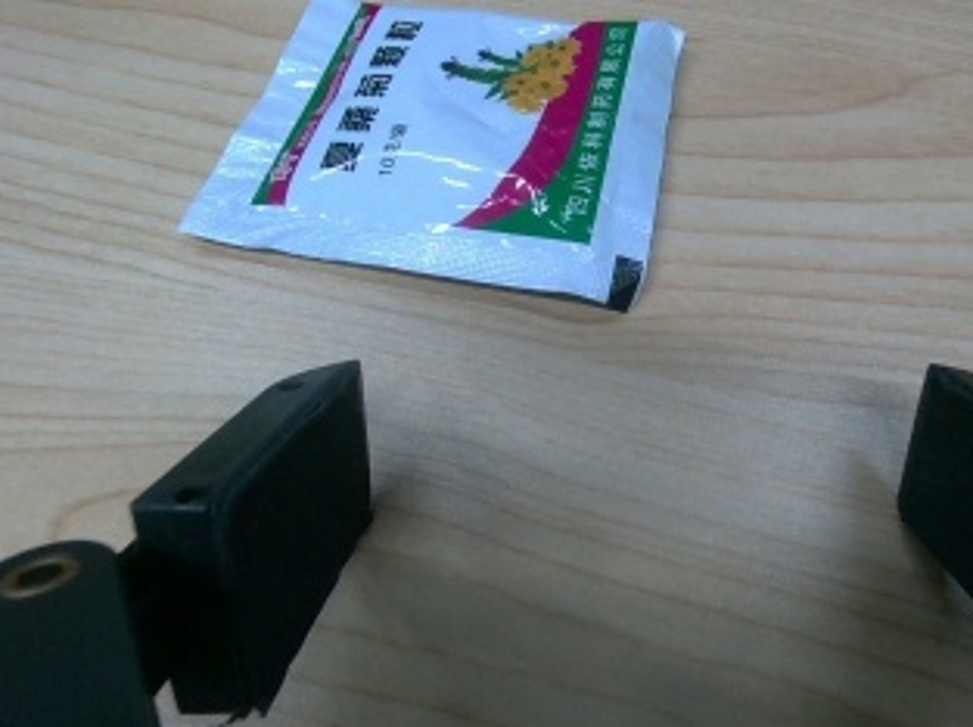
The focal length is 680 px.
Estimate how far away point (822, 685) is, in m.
0.09
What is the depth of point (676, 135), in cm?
13.7
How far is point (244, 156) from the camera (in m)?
0.13
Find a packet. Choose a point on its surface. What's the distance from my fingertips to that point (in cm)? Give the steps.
Where the fingertips would meet: at (621, 411), depth ≈ 11.2 cm
Packet: at (446, 141), depth ≈ 12.7 cm
Ahead = object depth − fingertip depth = 12.7 − 11.2 = 1.5 cm
Right of the fingertips ≈ -3.2 cm
Down from the fingertips ≈ -5.0 cm
Distance = √(ahead² + right² + down²) = √(1.5² + (-3.2)² + (-5.0)²) = 6.1 cm
